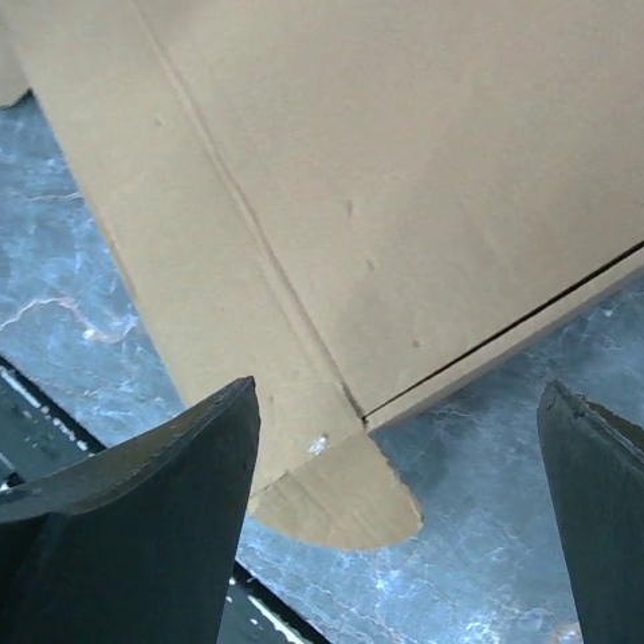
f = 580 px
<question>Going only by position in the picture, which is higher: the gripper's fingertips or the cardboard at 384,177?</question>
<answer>the cardboard at 384,177</answer>
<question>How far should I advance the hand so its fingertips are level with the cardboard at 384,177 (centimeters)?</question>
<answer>9.3 cm</answer>
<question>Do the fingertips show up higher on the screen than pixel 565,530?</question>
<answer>yes</answer>
